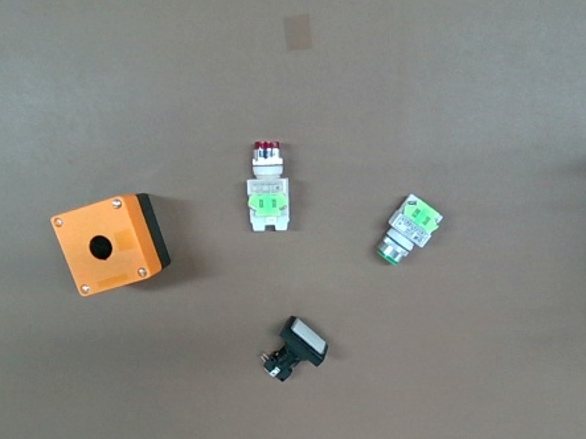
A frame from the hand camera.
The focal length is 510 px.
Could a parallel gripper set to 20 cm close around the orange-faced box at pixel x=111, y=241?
Yes.
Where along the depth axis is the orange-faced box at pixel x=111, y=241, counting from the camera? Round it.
The orange-faced box at pixel x=111, y=241 sits about 18 in away.
